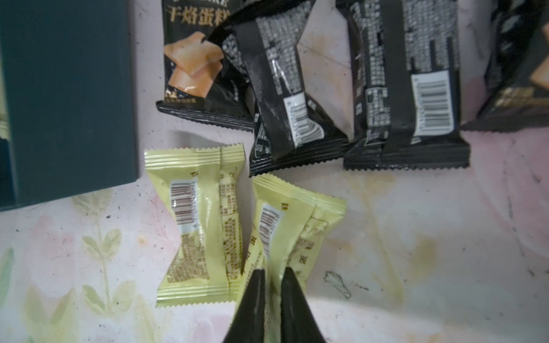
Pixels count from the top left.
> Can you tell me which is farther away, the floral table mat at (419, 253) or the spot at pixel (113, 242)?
the spot at pixel (113, 242)
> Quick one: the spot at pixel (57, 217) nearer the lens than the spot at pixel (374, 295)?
nope
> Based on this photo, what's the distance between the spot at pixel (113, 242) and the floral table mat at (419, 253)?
7.9in
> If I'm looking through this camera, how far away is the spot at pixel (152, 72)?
5.1in
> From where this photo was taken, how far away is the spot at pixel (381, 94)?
3.5in
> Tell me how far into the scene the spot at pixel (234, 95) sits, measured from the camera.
4.1in
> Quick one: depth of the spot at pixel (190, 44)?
3.8in
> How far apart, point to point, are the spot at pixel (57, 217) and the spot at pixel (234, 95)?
7.0in
